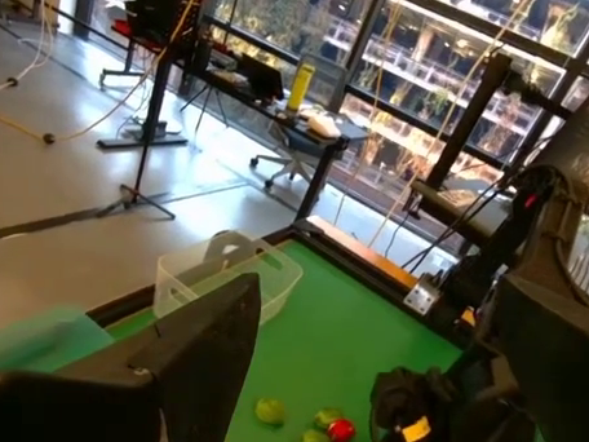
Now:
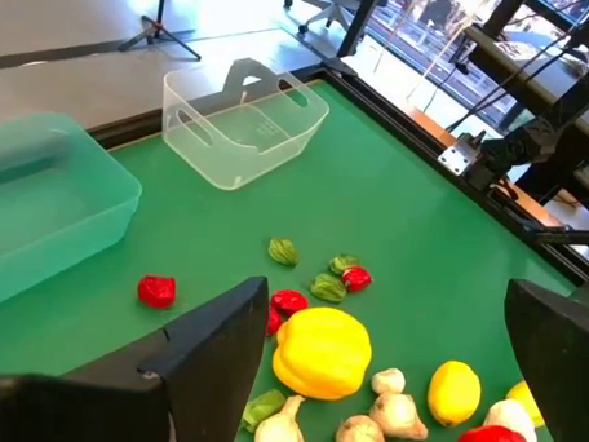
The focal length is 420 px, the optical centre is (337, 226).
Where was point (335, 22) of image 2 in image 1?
[297, 175]
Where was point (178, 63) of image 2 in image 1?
[154, 224]
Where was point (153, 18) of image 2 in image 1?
[131, 186]
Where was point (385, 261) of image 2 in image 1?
[367, 409]
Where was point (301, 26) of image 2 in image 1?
[267, 181]
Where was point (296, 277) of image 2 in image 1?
[285, 436]
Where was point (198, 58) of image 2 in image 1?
[172, 217]
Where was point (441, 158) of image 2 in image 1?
[406, 300]
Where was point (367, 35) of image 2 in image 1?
[327, 184]
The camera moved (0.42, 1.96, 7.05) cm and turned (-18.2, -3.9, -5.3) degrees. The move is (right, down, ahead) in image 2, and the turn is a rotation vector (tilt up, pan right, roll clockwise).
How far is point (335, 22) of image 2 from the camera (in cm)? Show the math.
Same point in image 1: (297, 175)
Lens distortion: small
With the camera's turn undone = (297, 175) rotated by (18.2, 3.9, 5.3) degrees = (335, 27)
Disparity in y = 27 - 22 = 5 px, too small to triangulate
Depth ~ 320.3 cm
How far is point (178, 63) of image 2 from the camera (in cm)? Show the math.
Same point in image 1: (154, 224)
Lens distortion: small
With the camera's turn undone = (154, 224) rotated by (18.2, 3.9, 5.3) degrees = (185, 71)
Disparity in y = 71 - 63 = 8 px, too small to triangulate
Depth ~ 216.5 cm
